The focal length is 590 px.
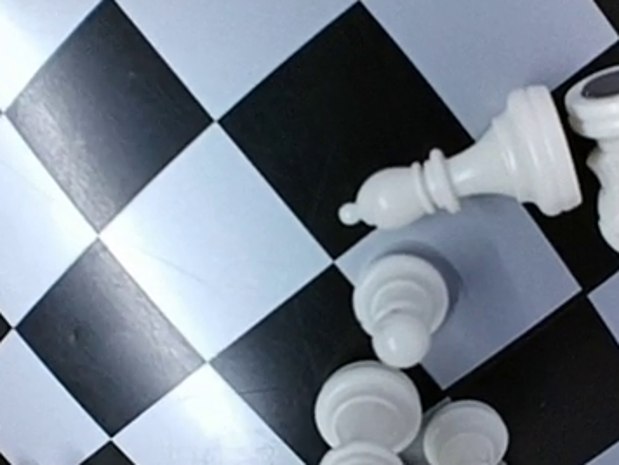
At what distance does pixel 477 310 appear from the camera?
100 millimetres

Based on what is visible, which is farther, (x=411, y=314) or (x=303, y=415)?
(x=303, y=415)

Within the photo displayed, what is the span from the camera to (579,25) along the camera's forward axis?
0.087 metres

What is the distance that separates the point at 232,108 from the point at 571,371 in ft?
0.253

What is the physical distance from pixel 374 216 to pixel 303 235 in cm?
1.5

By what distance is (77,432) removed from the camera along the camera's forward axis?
0.387 ft

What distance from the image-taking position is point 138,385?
0.113 meters

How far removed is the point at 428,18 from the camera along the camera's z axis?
0.091 metres

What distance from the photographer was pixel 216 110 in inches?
3.88

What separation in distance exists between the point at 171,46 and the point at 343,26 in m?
0.030

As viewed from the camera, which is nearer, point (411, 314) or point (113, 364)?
point (411, 314)

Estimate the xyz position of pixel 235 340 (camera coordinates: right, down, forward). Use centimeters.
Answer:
(-1.4, 2.0, 10.7)

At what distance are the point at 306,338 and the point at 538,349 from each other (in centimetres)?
4.2

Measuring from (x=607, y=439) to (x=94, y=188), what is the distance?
110mm

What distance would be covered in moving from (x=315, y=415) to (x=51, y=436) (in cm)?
6.2

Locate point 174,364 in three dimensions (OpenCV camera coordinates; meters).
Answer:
(-0.026, 0.025, 0.110)

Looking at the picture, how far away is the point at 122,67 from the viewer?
9.9 cm

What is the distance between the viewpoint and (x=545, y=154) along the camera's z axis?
75mm

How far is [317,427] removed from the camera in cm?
10.9

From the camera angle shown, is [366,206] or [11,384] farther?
[11,384]

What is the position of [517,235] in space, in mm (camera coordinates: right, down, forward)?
(35, 0, 96)
